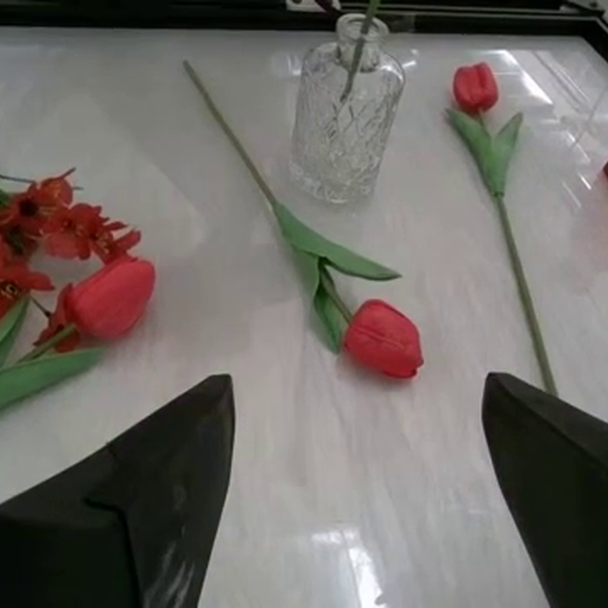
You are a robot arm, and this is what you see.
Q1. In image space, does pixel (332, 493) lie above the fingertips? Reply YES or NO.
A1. NO

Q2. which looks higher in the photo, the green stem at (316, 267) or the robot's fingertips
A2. the green stem at (316, 267)

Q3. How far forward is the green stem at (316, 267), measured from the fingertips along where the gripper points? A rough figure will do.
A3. 21 cm

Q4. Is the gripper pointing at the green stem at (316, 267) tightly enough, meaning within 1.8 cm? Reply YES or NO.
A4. NO

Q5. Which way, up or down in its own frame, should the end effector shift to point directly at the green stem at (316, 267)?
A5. down

